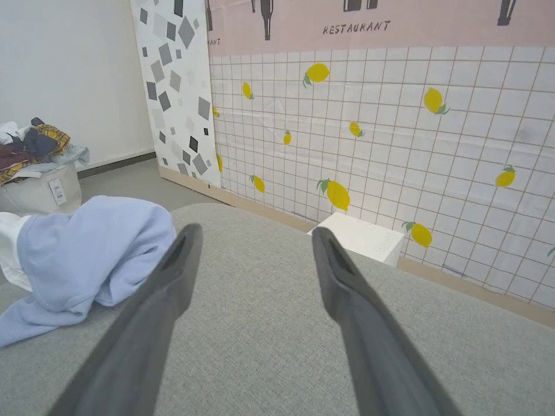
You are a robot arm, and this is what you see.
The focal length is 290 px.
Taking depth into account, what's the distance between the point at (182, 214) and the point at (52, 324)? (in metres) Tell me briefly.
Answer: That's roughly 0.286 m.
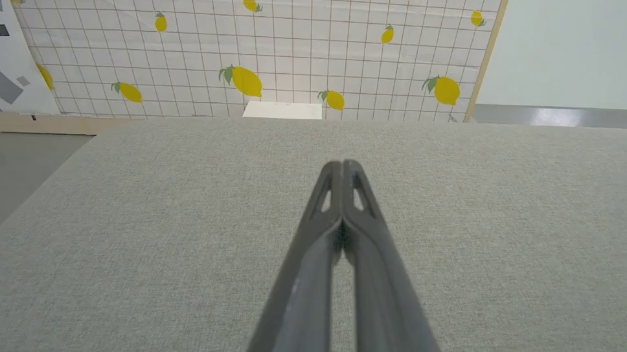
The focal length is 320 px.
Taking depth into account, what's the distance between the point at (80, 26) and the point at (613, 275)? (in metres) Tell me briefly.
Answer: That's roughly 1.127 m.
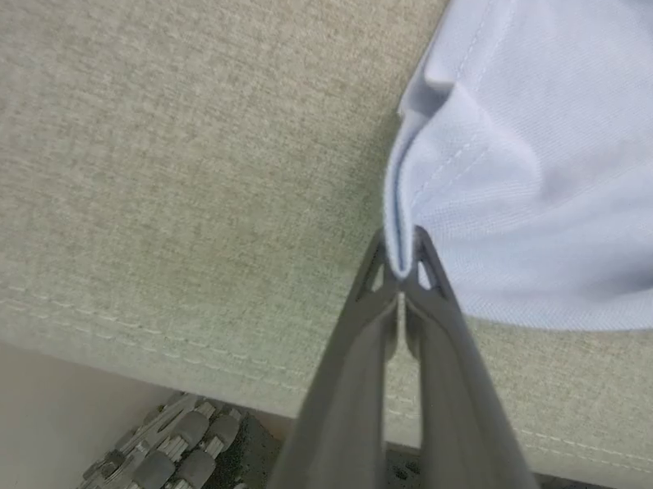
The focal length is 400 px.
Taking depth into account, what's the distance between the point at (390, 207) and the point at (627, 396)? (in metres) Tell me briefly.
Answer: That's roughly 0.131 m.
